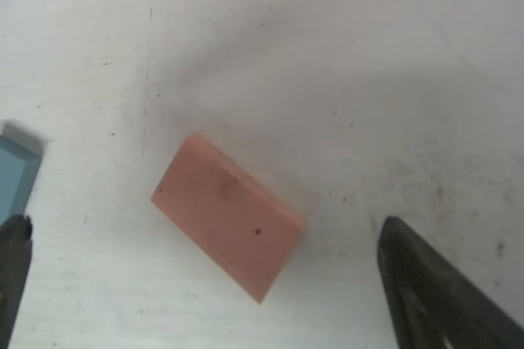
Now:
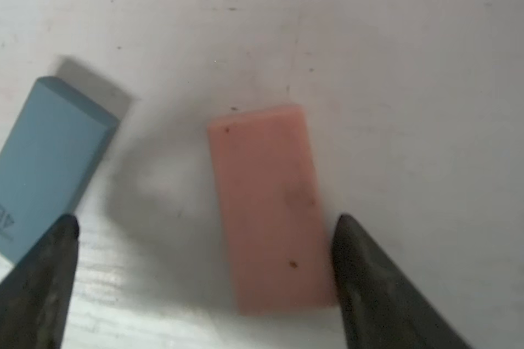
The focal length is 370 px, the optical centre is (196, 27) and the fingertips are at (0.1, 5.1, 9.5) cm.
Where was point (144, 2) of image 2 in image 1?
[52, 71]
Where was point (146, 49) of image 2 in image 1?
[55, 104]
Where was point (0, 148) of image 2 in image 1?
out of view
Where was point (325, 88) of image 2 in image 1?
[170, 106]
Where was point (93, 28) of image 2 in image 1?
[22, 96]
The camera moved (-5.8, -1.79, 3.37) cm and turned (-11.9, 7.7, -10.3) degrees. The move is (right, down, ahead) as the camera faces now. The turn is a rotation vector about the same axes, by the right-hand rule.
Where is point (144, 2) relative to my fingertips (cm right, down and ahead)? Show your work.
Same point in image 1: (52, 71)
Lens distortion: small
With the camera's turn undone = (52, 71) rotated by (11.9, -7.7, 10.3) degrees = (-8, -39)
Parallax in x = -8 − 144 = -152 px
Pixels from centre = -8 − 196 = -204 px
Depth = (focal length × move right − pixels from centre × move ahead) / parallax = (370 × (-5.8) − (-204) × 3.37) / (-152) = (-2146 − (-687.48)) / (-152) = -1458.52 / (-152) = 9.6 cm
Right of the camera = (x − centre x) × depth / focal length = (144 − 196) × 9.6 / 370 = -1.3 cm
Down from the camera = (y − centre y) × depth / focal length = (2 − 27) × 9.6 / 370 = -0.6 cm
Offset = (right, down, depth) − fingertips = (-1.3, -0.6, 9.6) − (0.1, 5.1, 9.5) = (-1.4, -5.7, 0.1) cm
Between the fingers? no
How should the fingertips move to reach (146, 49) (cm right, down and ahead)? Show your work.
Same point in image 1: (55, 104)
Lens distortion: small
With the camera's turn undone = (55, 104) rotated by (11.9, -7.7, 10.3) degrees = (-8, -3)
Parallax in x = -8 − 146 = -154 px
Pixels from centre = -8 − 196 = -204 px
Depth = (focal length × move right − pixels from centre × move ahead) / parallax = (370 × (-5.8) − (-204) × 3.37) / (-154) = (-2146 − (-687.48)) / (-154) = -1458.52 / (-154) = 9.5 cm
Right of the camera = (x − centre x) × depth / focal length = (146 − 196) × 9.5 / 370 = -1.3 cm
Down from the camera = (y − centre y) × depth / focal length = (49 − 27) × 9.5 / 370 = 0.6 cm
Offset = (right, down, depth) − fingertips = (-1.3, 0.6, 9.5) − (0.1, 5.1, 9.5) = (-1.4, -4.5, 0.0) cm
Between the fingers? no
